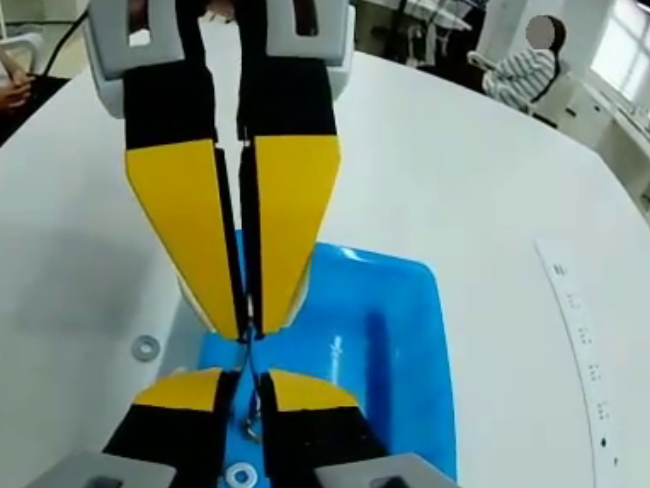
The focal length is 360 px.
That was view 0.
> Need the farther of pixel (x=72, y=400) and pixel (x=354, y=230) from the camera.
Pixel (x=354, y=230)
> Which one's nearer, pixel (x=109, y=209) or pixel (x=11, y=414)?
Pixel (x=11, y=414)
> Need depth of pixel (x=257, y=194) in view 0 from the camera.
3.1 inches
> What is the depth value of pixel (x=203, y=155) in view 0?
2.9 inches
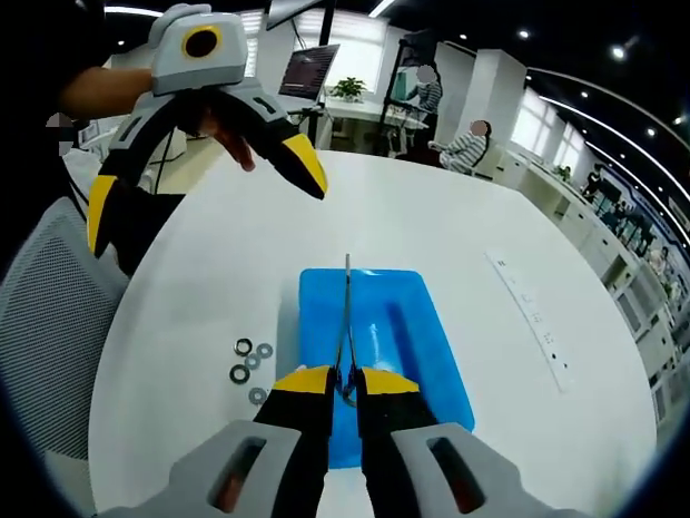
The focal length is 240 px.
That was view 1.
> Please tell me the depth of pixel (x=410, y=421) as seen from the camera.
2.4 inches
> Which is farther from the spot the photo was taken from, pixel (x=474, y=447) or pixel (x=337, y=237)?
Pixel (x=337, y=237)
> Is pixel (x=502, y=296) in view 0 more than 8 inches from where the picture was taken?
Yes
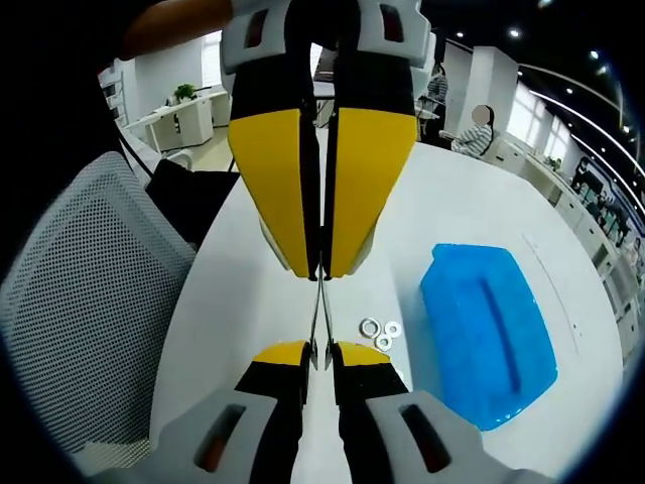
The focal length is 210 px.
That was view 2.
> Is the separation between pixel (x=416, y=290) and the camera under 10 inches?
Yes
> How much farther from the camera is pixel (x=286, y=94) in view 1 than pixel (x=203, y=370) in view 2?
25.0 inches
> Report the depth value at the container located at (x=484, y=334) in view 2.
6.4 inches
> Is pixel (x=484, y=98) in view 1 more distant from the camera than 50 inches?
Yes
